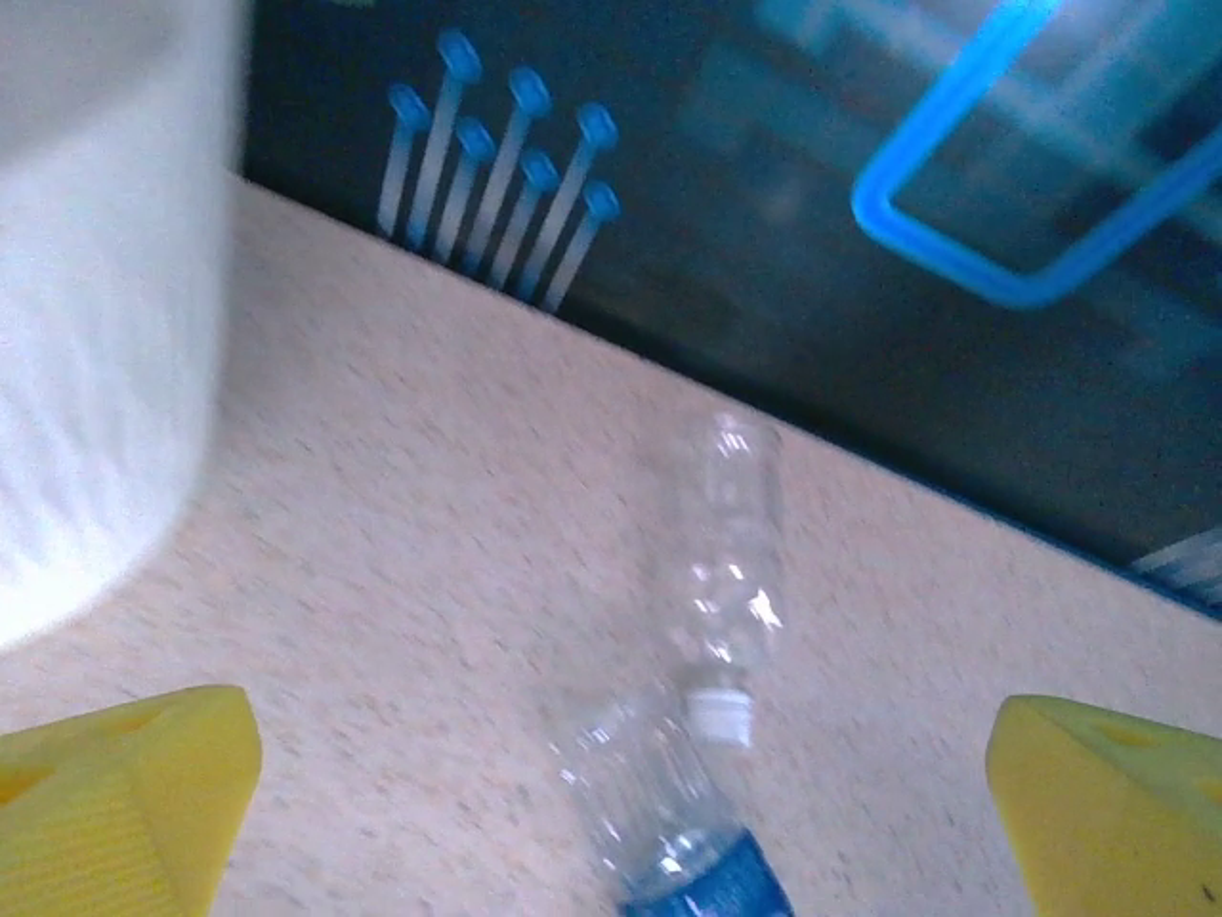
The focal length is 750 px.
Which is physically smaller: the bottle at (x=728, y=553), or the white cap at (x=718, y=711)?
the white cap
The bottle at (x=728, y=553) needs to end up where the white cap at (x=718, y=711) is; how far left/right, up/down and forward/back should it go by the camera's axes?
left 0.007 m, down 0.071 m, back 0.018 m
